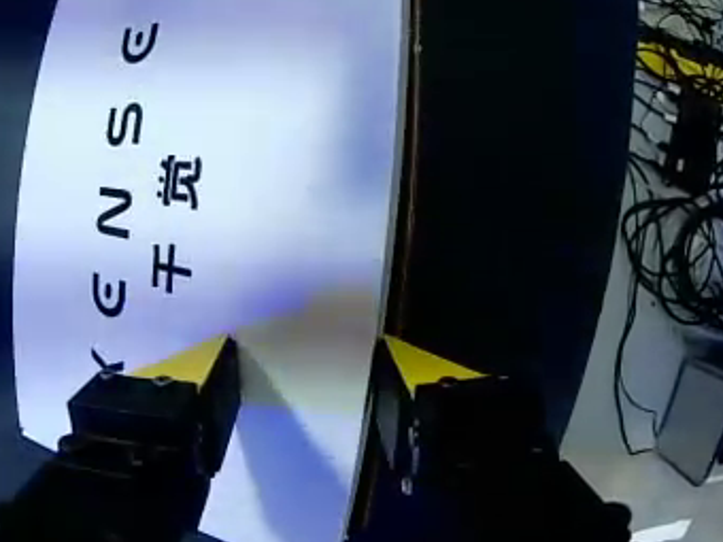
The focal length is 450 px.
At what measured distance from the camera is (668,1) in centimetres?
80.7

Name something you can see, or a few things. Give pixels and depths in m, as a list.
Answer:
- table (507, 105): 0.160 m

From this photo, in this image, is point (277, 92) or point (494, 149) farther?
point (494, 149)

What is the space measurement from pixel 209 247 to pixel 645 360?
0.98m

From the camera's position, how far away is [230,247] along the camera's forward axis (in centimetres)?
11.0

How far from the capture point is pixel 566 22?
0.15 metres

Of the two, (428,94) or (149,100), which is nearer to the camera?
(149,100)

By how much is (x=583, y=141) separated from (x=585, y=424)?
87.4 cm

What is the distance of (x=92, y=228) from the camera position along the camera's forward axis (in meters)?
0.12

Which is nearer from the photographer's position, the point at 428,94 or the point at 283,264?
the point at 283,264

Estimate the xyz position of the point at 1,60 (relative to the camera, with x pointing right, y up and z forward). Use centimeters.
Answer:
(-20.1, 10.8, 17.0)

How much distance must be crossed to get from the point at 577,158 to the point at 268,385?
14.0cm

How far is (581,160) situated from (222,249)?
13.9 centimetres

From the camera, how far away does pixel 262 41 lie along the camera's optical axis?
105 millimetres

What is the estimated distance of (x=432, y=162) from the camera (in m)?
0.16

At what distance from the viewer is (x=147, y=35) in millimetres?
111

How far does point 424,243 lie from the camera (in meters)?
0.17

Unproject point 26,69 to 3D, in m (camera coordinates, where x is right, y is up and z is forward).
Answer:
(-0.176, 0.098, 0.170)
